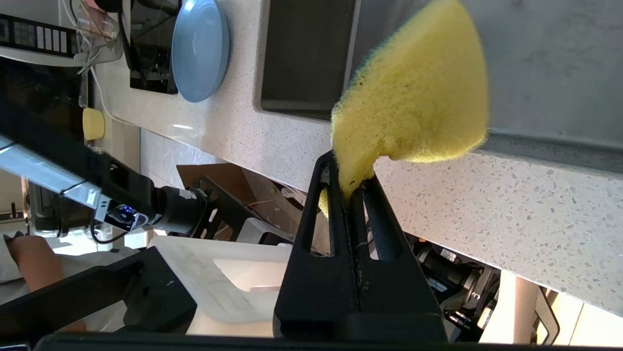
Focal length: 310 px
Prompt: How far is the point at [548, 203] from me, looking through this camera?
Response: 10.0 in

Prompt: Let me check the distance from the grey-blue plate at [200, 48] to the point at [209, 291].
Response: 19.9 in

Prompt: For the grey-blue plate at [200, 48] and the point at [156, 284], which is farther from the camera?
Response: the grey-blue plate at [200, 48]

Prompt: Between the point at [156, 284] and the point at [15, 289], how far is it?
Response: 39.3 in

